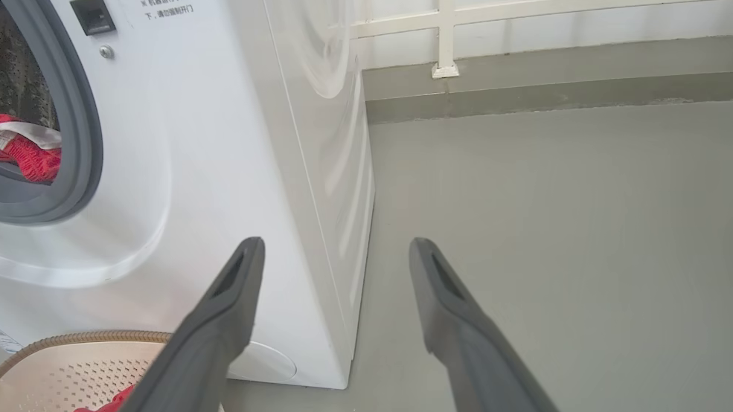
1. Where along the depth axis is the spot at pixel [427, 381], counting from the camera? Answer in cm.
It's roughly 44.2 cm from the lens.
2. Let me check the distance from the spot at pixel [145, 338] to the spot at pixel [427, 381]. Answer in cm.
The distance is about 32.6 cm.
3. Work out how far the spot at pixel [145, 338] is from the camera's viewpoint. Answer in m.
That's 0.381 m.
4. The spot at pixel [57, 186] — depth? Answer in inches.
Close to 10.8 in.
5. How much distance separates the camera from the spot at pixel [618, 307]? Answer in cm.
49.1 cm from the camera.
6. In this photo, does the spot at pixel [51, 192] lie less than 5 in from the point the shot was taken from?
Nope
